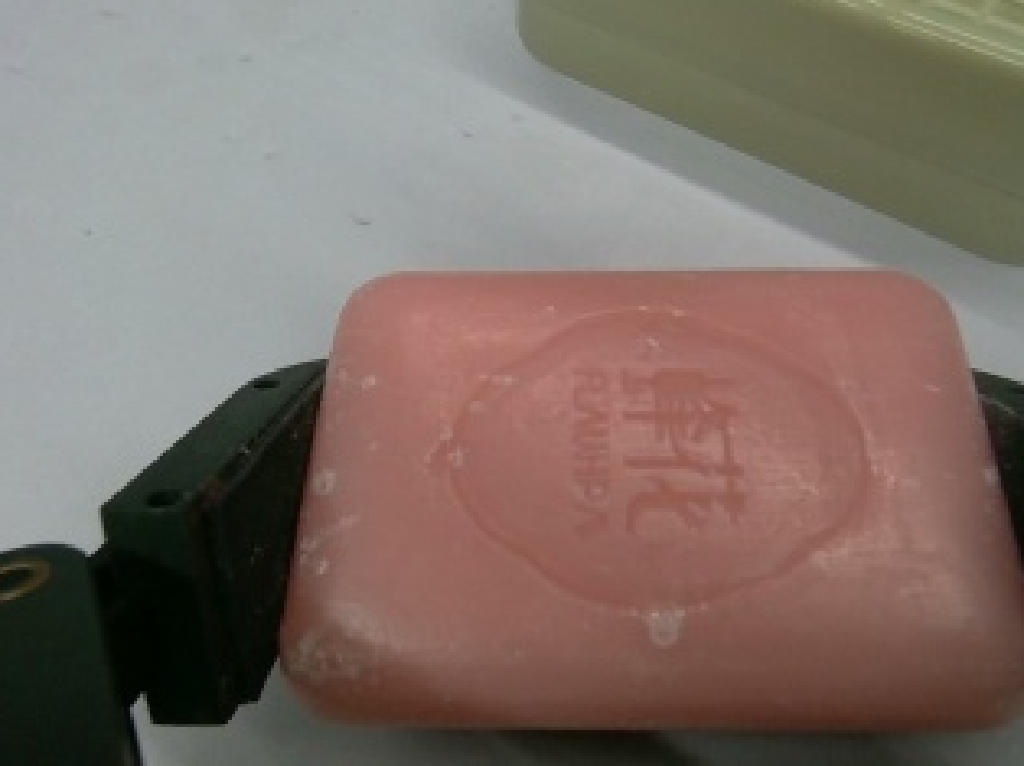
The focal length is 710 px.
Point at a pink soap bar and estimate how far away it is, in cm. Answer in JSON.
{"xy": [653, 529], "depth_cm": 6.9}
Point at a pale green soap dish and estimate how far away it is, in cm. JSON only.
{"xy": [996, 105], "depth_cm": 10.1}
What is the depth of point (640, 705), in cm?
6.4
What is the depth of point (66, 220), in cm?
12.8
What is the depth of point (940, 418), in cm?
7.4
